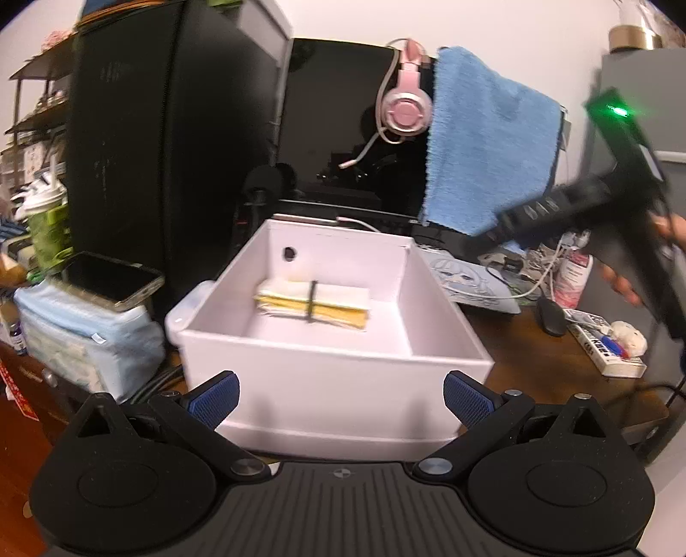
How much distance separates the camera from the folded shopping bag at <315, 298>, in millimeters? 424
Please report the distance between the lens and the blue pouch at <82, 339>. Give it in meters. 0.213
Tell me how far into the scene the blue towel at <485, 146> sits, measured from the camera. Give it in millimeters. 537
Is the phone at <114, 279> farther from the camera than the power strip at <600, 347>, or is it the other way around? power strip
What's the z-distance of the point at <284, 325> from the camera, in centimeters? 41.2
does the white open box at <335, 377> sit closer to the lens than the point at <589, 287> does Yes.
